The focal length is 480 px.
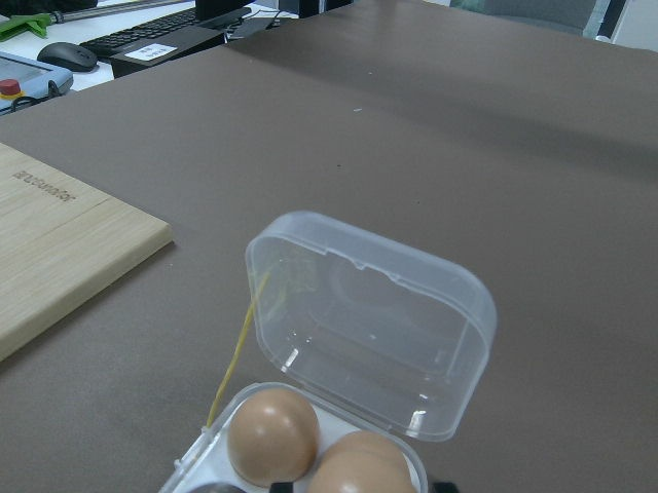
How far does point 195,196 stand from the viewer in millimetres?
433

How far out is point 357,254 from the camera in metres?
0.176

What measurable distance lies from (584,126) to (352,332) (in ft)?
1.807

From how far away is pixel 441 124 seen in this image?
0.593 metres

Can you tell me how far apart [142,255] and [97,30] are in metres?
0.986

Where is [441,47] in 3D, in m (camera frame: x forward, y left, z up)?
(0.845, -0.198, 0.357)

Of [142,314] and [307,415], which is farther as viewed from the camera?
[142,314]

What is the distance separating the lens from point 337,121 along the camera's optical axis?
57.8cm

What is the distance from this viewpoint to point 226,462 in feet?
0.711

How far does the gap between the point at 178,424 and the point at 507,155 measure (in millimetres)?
448

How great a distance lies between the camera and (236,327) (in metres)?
0.319

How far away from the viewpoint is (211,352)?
302mm

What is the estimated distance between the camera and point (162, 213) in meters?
0.410

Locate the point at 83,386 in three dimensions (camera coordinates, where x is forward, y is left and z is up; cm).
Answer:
(27.6, 14.2, -8.0)

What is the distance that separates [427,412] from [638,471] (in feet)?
0.464

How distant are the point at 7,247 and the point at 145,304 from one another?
0.109m

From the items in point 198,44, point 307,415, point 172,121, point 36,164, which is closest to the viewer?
point 307,415

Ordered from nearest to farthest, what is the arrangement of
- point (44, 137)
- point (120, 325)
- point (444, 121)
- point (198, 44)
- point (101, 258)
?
point (120, 325) → point (101, 258) → point (44, 137) → point (444, 121) → point (198, 44)

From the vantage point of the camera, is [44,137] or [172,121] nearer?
[44,137]

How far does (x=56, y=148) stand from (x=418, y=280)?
0.449 metres

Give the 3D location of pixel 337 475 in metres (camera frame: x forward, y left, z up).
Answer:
(0.187, -0.003, -0.088)

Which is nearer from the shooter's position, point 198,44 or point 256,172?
point 256,172

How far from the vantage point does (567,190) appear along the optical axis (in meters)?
0.492
